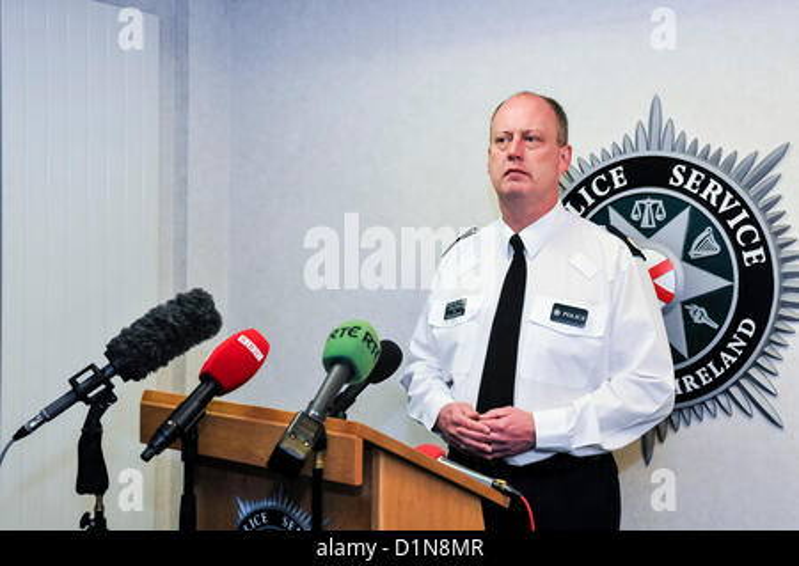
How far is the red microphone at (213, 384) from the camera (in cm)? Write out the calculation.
Edge pixels: (262, 334), (140, 456)
True span parallel to the image plane ≈ 29.4 cm
Span in pixels = √((262 − 140)² + (456 − 334)²) = 173 px
Focal length ≈ 800 px
Distance from the camera = focal length × true span / span in pixels = 800 × 29.4 / 173 = 136.0 cm
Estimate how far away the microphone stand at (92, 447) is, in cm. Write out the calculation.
Edge pixels: (103, 385), (91, 532)
True span parallel to the image plane ≈ 25.4 cm
Span in pixels = √((103 − 91)² + (532 − 385)²) = 147 px
Distance from the camera = focal length × true span / span in pixels = 800 × 25.4 / 147 = 138.2 cm
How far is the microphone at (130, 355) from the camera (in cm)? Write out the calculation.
Edge pixels: (11, 436), (219, 311)
True span parallel to the image plane ≈ 43.9 cm
Span in pixels = √((219 − 11)² + (436 − 311)²) = 243 px
Distance from the camera = focal length × true span / span in pixels = 800 × 43.9 / 243 = 144.5 cm
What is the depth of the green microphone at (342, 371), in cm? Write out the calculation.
Edge pixels: (366, 321), (289, 474)
True span parallel to the image plane ≈ 26.9 cm
Span in pixels = √((366 − 289)² + (474 − 321)²) = 171 px
Distance from the camera = focal length × true span / span in pixels = 800 × 26.9 / 171 = 125.8 cm
